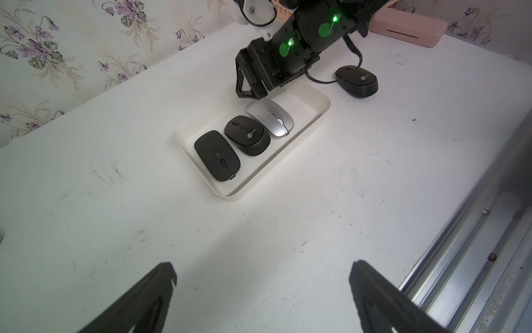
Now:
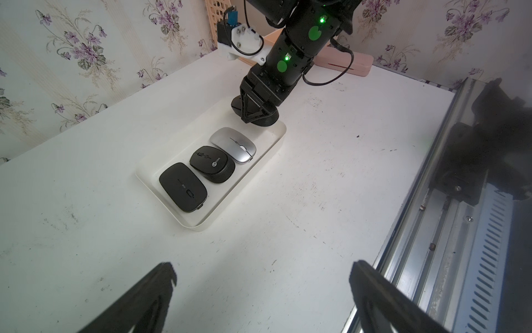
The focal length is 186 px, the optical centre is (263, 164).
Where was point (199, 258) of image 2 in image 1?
[229, 227]
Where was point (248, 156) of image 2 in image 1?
[284, 130]
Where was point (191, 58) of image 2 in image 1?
[229, 19]
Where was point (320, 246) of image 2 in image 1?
[356, 235]
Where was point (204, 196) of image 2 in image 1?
[237, 167]
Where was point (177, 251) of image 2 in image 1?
[209, 217]
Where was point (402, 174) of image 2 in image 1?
[464, 169]
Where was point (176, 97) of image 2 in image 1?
[213, 61]
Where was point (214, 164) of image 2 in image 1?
[249, 135]
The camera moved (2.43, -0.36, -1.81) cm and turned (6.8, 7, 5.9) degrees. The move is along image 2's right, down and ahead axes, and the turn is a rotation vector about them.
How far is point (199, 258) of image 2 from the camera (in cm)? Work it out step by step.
In image 1: (229, 227)
Lens distortion: small, but non-square pixels can throw off triangulation
Depth ≈ 30.0 cm
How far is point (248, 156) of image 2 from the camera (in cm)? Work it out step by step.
In image 1: (284, 130)
Lens distortion: small
Corrected for the turn = (284, 130) rotated by (-6.8, -7, -5.9) degrees = (259, 152)
Disparity in x = 259 - 248 = 11 px
Pixels from centre = 259 - 263 = -4 px
Depth = (focal length × move right - pixels from centre × move ahead) / disparity = (186 × 2.43 - (-4) × (-1.81)) / 11 = (451.98 - 7.24) / 11 = 444.74 / 11 = 40.4 cm
